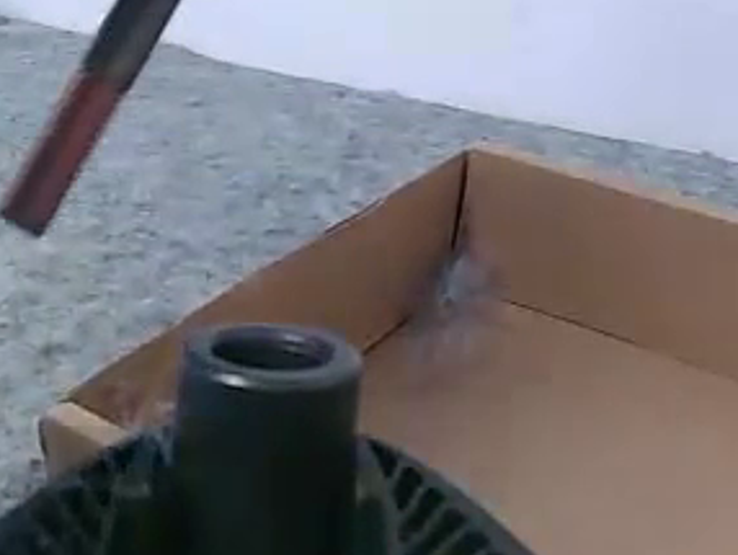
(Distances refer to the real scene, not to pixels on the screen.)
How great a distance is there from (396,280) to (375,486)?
0.609 ft

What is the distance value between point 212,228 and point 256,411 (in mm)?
252

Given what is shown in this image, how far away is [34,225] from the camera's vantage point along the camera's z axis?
18.3 cm

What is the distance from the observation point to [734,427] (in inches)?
10.89

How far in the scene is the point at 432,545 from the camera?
105 millimetres

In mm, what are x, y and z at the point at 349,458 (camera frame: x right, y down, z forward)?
(-2, 18, 116)

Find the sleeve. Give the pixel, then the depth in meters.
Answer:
[261, 403], 0.108 meters

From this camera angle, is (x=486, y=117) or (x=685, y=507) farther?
(x=486, y=117)

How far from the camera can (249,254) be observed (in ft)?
1.124

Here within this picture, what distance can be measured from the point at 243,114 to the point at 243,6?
0.076 meters

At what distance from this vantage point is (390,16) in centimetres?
47.3

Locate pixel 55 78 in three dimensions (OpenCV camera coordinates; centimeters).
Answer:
(-13.0, -8.2, 47.4)

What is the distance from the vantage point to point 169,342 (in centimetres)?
21.5

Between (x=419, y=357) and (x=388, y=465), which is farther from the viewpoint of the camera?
(x=419, y=357)

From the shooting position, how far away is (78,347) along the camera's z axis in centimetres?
28.9

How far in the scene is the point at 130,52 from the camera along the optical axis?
0.185 meters

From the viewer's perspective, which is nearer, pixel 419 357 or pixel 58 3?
pixel 419 357

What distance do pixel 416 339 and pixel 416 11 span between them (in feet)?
0.685
